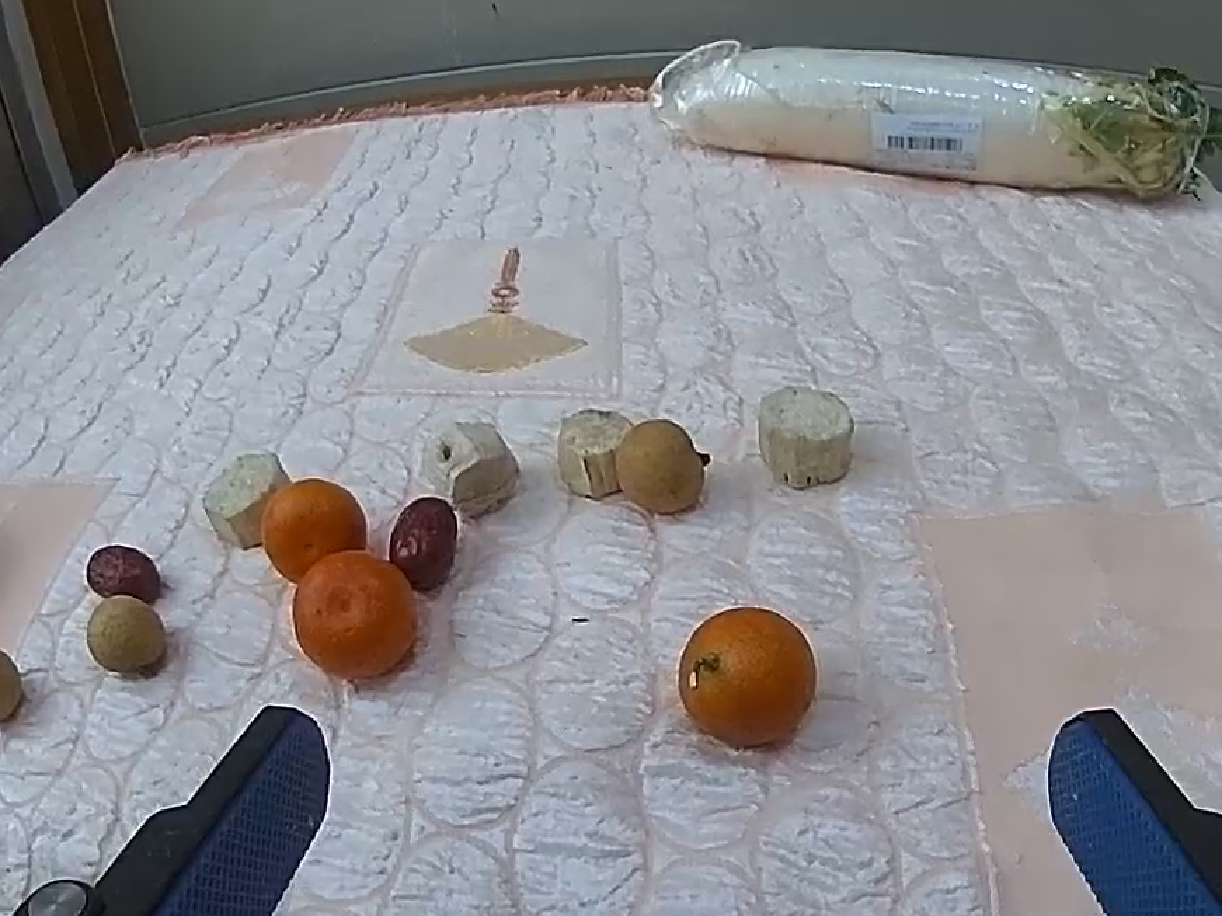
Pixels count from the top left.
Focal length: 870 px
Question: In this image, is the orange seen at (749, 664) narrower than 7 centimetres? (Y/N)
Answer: Y

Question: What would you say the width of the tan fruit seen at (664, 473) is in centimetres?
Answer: 2.9

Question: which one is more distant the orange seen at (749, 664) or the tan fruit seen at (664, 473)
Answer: tan fruit

